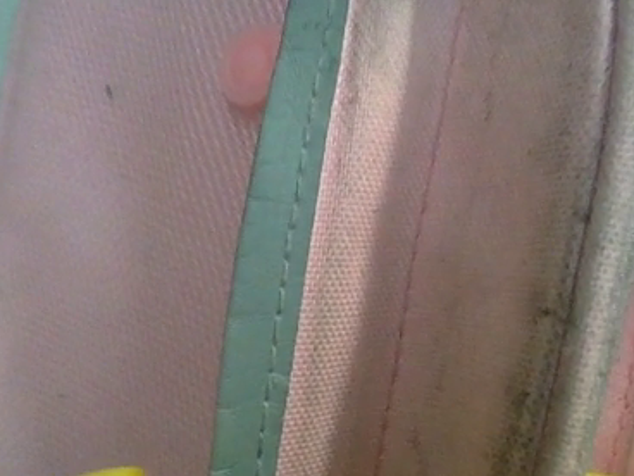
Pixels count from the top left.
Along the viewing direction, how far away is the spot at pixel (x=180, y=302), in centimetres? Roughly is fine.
13
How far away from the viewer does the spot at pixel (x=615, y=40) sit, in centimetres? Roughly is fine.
9
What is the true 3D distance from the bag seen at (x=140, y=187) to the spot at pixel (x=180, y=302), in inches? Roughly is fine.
1
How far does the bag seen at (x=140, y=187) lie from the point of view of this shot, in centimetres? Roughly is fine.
14
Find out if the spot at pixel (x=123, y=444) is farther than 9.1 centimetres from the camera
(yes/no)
Yes
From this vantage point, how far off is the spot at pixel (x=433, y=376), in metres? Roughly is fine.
0.10
